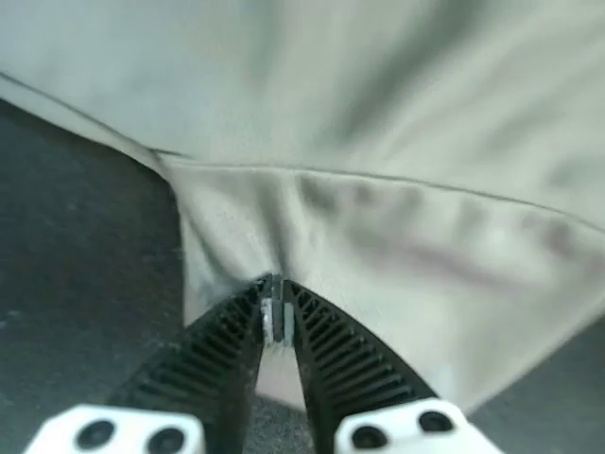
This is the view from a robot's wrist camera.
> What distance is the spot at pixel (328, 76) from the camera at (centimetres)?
12.2
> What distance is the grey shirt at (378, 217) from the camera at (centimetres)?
13.2
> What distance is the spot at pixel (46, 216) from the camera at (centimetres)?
13.5
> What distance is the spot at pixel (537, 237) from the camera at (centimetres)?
13.5
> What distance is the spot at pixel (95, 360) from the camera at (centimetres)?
16.0
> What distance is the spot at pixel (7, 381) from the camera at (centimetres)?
16.4
